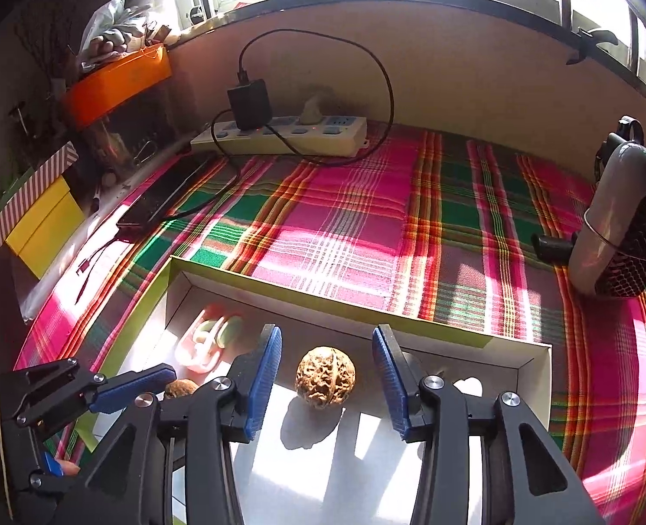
How far from the camera would you say the spot at column 296, row 195 is?

I'd estimate 25.3 cm.

What's the z-distance of the spot at column 278, row 385 from the camera?

I'd estimate 13.9 cm.

What's the depth of the spot at column 375, row 262 in this frame?

Looks like 19.0 cm.

Out of the spot at column 203, row 130 and the spot at column 399, row 261, which one is the farther away?

Probably the spot at column 203, row 130.

Can you measure the spot at column 278, row 385 to the spot at column 203, row 130?

Looks like 51.6 cm.

Find the depth of the spot at column 520, row 383.

It's about 11.2 cm away.

Measure the straight-line distance from the spot at column 296, row 195 to the spot at column 399, row 261.

Just about 12.2 cm.

